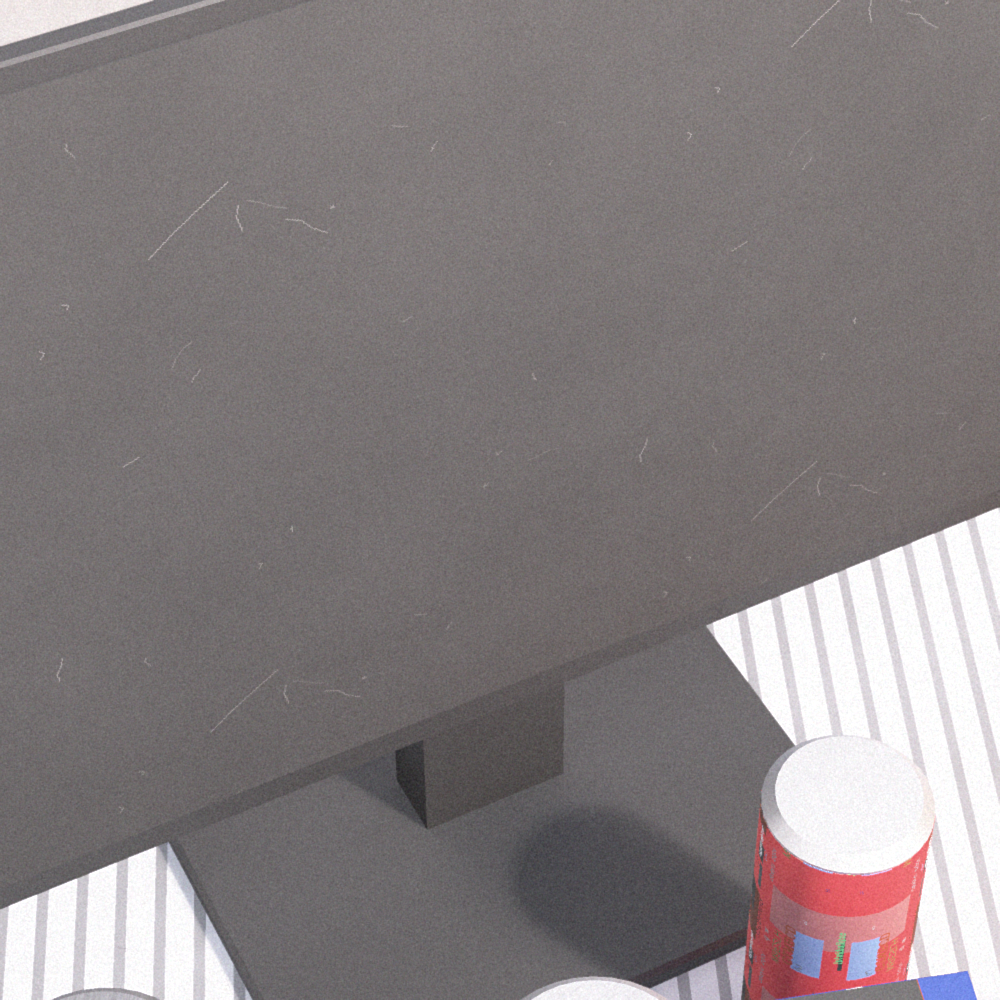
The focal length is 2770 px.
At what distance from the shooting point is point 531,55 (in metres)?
0.750

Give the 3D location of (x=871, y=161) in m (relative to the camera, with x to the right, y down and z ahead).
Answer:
(0.113, -0.103, 0.846)

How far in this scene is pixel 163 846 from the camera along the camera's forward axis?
3.271ft

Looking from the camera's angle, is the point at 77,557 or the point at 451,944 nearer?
the point at 77,557

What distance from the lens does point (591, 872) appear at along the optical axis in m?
0.975

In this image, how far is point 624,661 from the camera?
1042 mm

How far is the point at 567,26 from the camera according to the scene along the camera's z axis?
2.459 feet

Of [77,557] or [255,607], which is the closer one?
[77,557]

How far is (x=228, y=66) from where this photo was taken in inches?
27.71

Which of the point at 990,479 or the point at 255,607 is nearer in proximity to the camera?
the point at 255,607

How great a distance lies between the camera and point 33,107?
2.243 ft

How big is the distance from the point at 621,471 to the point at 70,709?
0.625ft

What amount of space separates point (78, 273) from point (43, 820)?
0.709 ft

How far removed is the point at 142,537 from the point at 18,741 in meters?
0.082

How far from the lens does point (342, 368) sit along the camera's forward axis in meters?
0.797

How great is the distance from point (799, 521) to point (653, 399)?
0.105 metres

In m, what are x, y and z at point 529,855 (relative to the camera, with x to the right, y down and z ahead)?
(0.010, 0.126, 0.981)

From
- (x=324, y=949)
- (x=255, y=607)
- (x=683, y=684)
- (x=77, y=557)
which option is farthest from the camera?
(x=683, y=684)

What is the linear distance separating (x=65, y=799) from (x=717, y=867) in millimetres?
242

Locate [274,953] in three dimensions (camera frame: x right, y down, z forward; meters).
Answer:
(-0.078, 0.156, 0.953)

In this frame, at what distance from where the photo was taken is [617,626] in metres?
0.944

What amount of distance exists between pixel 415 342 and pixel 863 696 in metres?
0.312

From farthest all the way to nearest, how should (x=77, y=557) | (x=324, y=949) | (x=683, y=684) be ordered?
(x=683, y=684)
(x=324, y=949)
(x=77, y=557)
